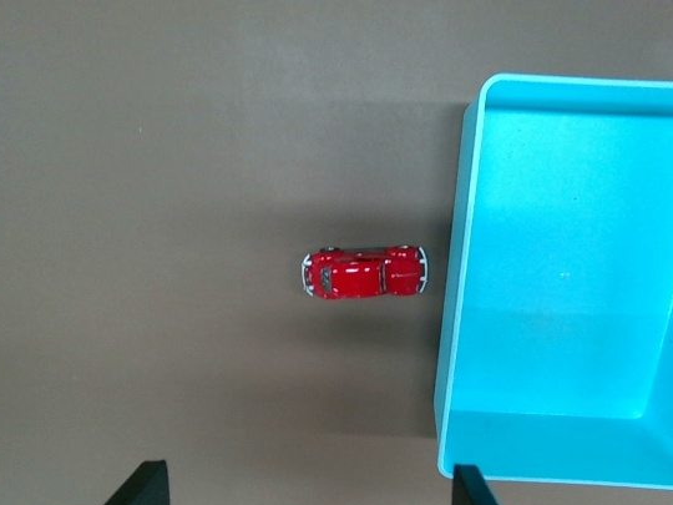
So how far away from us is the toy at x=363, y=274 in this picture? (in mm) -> 432 millimeters
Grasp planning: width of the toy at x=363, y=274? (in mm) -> 44 millimeters
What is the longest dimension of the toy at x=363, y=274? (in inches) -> 4.6 inches
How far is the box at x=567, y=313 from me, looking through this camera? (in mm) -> 473 millimeters
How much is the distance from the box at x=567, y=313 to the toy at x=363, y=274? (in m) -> 0.210 meters
